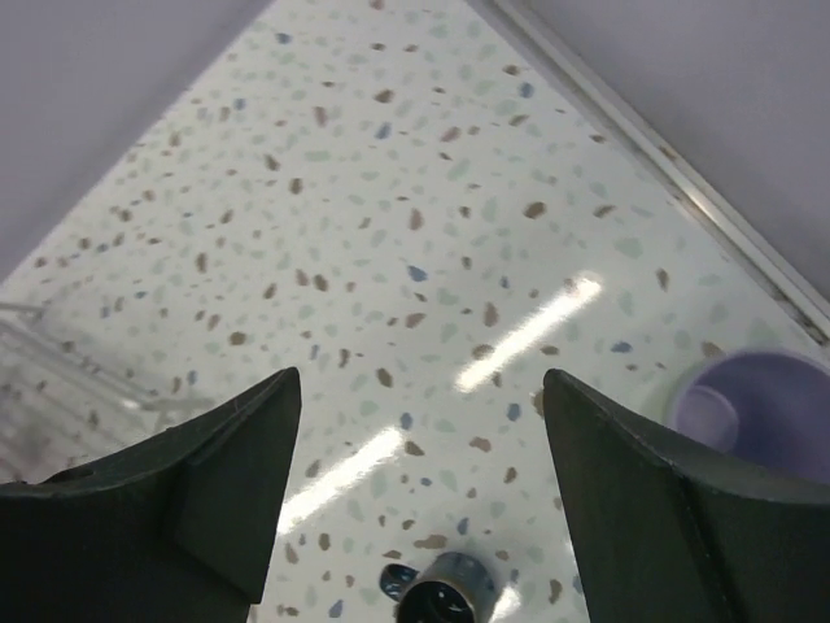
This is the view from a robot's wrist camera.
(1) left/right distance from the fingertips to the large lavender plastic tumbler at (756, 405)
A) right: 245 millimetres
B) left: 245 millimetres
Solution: A)
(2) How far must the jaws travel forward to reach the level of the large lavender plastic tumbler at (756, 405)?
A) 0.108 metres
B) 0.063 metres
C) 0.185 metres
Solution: A)
